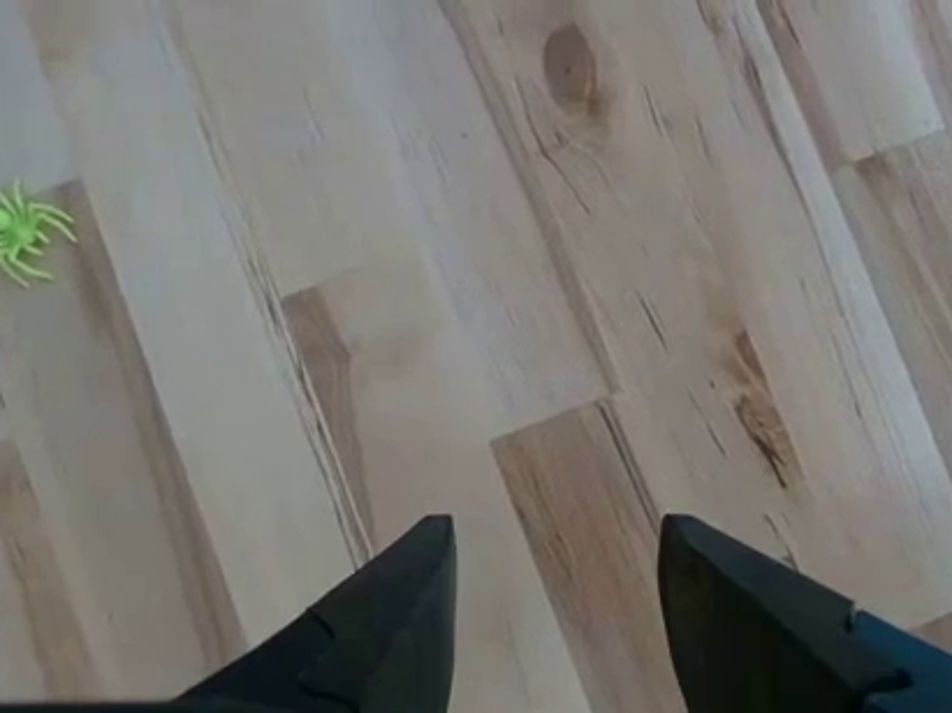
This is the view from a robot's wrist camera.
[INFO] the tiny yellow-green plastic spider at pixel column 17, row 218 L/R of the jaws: Left
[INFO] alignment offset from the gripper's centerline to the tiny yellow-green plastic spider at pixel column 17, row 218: 15.9 cm to the left and 3.2 cm up
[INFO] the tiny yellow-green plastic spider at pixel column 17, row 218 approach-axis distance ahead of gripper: 13.7 cm
